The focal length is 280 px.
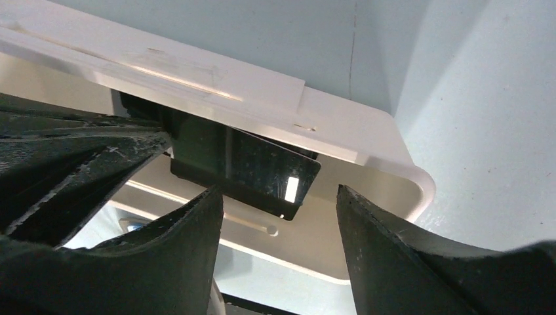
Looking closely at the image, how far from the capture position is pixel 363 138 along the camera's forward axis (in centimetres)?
12.6

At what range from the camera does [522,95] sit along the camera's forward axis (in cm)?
14.4

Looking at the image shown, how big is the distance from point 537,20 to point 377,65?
0.069 meters

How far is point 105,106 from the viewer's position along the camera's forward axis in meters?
0.209

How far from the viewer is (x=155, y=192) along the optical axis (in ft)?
0.605

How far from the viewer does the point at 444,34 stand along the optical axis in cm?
13.6

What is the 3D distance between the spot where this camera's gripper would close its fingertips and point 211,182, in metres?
0.052

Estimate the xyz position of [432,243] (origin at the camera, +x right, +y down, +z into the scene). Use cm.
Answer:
(4.0, 2.2, 7.4)

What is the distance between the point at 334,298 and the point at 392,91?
0.242 m

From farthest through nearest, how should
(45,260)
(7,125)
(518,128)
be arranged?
(518,128) → (7,125) → (45,260)

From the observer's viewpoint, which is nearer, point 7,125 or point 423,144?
point 7,125

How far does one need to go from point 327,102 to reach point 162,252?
11.1 centimetres

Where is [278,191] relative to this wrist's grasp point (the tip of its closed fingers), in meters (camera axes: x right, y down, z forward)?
(-0.001, 0.002, 0.021)

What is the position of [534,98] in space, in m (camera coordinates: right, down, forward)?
(0.131, -0.031, 0.144)

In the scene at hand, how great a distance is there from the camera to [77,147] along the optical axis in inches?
4.79

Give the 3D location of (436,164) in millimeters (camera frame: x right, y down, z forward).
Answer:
(100, 4, 179)

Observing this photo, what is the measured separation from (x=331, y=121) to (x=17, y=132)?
12.4 centimetres

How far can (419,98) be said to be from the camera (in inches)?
6.20

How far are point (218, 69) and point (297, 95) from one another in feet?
0.143

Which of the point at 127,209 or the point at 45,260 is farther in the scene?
the point at 127,209

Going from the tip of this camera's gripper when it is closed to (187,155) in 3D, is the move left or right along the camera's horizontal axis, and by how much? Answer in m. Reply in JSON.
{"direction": "left", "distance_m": 0.055}

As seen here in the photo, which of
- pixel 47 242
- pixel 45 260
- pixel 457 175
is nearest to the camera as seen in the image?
pixel 45 260

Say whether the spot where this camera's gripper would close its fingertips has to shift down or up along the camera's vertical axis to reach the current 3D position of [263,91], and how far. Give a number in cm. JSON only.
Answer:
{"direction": "up", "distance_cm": 5.0}

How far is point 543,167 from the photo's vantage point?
16.5 centimetres

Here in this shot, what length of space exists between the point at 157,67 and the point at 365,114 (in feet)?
0.353

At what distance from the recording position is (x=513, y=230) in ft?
0.646

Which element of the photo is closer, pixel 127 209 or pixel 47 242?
pixel 47 242
